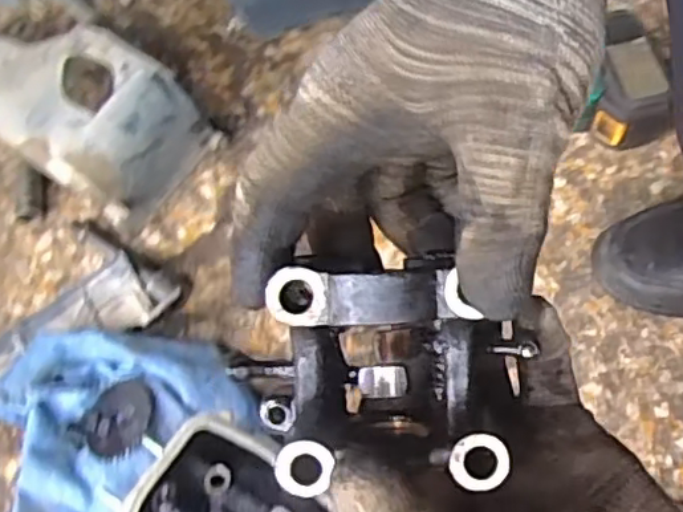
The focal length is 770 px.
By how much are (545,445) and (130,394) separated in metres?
0.418

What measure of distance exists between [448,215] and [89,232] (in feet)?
1.604

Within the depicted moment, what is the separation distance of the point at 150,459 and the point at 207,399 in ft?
0.188

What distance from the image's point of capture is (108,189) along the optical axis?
2.154 ft

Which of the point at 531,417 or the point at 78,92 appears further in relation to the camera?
the point at 78,92

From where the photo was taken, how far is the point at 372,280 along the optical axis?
22.8 cm

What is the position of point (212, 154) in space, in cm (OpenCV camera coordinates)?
(-11.8, -9.4, 73.8)

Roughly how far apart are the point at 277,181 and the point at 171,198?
50.4cm

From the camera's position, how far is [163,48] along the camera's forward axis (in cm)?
80.8

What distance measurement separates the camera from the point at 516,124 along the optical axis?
19.7cm

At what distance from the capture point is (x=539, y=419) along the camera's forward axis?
11.07 inches

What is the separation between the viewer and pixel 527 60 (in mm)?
196

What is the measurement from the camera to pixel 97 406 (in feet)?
2.053

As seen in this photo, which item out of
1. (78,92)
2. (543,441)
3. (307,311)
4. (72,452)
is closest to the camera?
(307,311)

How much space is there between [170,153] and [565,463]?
1.682 ft

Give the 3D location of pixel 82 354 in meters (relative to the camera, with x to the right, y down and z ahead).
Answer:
(-0.199, 0.077, 0.629)

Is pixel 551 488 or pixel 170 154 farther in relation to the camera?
pixel 170 154

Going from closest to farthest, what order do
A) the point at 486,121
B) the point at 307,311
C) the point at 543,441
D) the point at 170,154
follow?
the point at 486,121, the point at 307,311, the point at 543,441, the point at 170,154

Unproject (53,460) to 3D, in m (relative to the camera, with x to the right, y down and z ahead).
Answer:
(-0.213, 0.153, 0.607)

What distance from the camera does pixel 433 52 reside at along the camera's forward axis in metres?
0.204

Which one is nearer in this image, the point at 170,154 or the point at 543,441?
the point at 543,441

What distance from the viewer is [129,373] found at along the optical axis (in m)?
0.619

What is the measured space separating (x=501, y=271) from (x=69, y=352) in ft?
1.613
